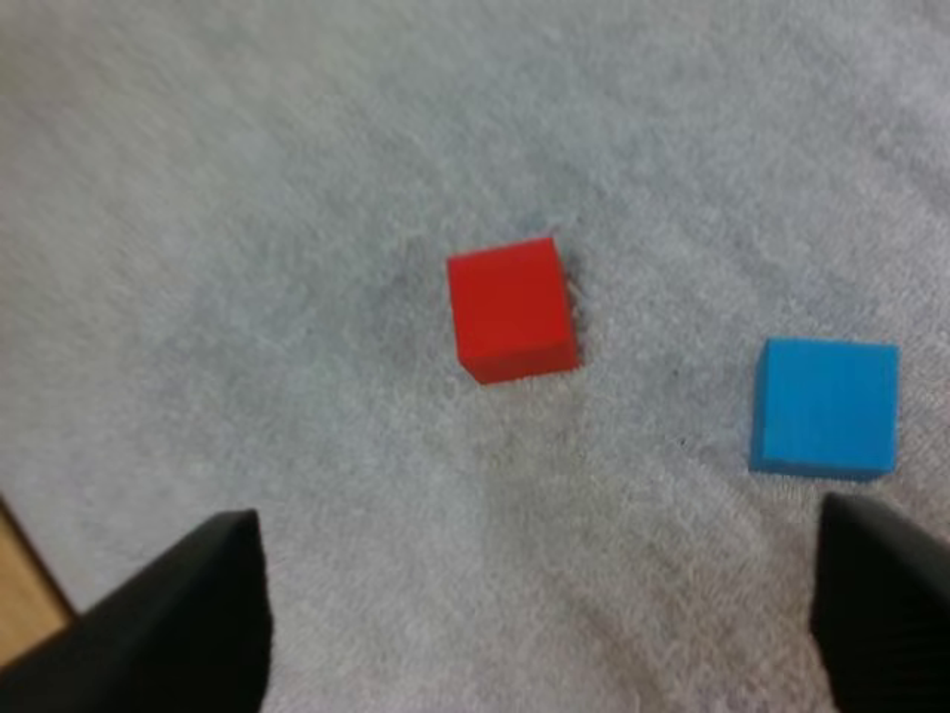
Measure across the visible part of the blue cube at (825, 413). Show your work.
True size ~ 4.2 cm
Opposite edges: (821, 477), (831, 341)
Apparent size = sqrt((831 - 821)**2 + (477 - 341)**2) = 136 px
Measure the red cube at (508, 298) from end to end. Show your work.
True size ~ 4.8 cm
Opposite edges: (499, 246), (522, 378)
Apparent size = sqrt((522 - 499)**2 + (378 - 246)**2) = 134 px
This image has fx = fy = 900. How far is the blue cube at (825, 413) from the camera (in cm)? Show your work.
Depth = focal length * true size / apparent size = 900 * 4.2 / 136 = 27.8 cm
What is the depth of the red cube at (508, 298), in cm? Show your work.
Depth = focal length * true size / apparent size = 900 * 4.8 / 134 = 32.2 cm
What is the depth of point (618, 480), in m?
0.311
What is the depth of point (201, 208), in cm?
37.2
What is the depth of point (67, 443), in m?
0.357
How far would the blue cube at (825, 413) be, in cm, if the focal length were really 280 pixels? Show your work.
Depth = focal length * true size / apparent size = 280 * 4.2 / 136 = 8.6 cm
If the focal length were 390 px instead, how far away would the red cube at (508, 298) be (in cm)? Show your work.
Depth = focal length * true size / apparent size = 390 * 4.8 / 134 = 14.0 cm
